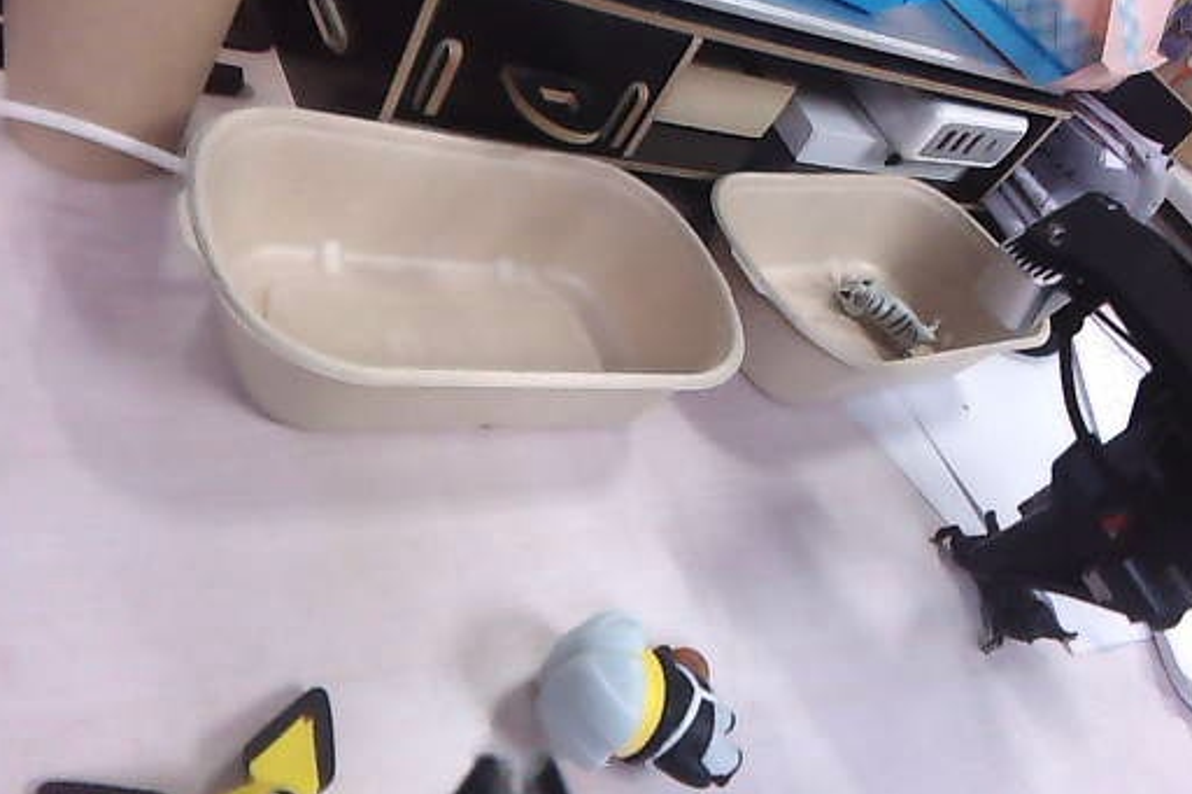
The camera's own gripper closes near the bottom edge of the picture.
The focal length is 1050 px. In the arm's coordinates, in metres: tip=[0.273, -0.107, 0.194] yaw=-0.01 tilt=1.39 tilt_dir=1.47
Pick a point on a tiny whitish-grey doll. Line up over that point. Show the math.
Tiny whitish-grey doll: pixel (881, 306)
Spot straight below the gripper: below the picture
Offset right in the picture ≈ 0.208 m
Offset up in the picture ≈ 0.356 m
Picture right, in the arm's axes = (cos(yaw), sin(yaw)) = (cos(-0.01), sin(-0.01)) = (1.000, -0.010)
Picture up, in the arm's axes = (-sin(yaw), cos(yaw)) = (0.010, 1.000)
Move = offset right × picture right + offset up × picture up = 0.208 × (1.000, -0.010) + 0.356 × (0.010, 1.000) = (0.212, 0.354) m
Goal = tip + move = (0.273, -0.107) + (0.212, 0.354) = (0.485, 0.247) m
Distance to move = √(0.212² + 0.354²) = 0.413 m
Lined up before moving (within 0.02 m)? 0.413 ≥ 0.02, so no
